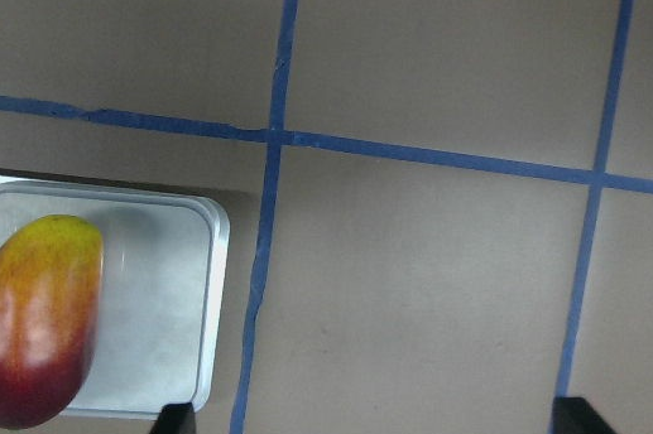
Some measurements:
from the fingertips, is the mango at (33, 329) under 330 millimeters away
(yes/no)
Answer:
yes
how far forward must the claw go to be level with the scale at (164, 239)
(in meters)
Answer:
0.208 meters
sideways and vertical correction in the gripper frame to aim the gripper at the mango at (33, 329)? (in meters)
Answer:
0.160 meters to the left, then 0.022 meters down
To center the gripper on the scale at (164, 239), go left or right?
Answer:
left
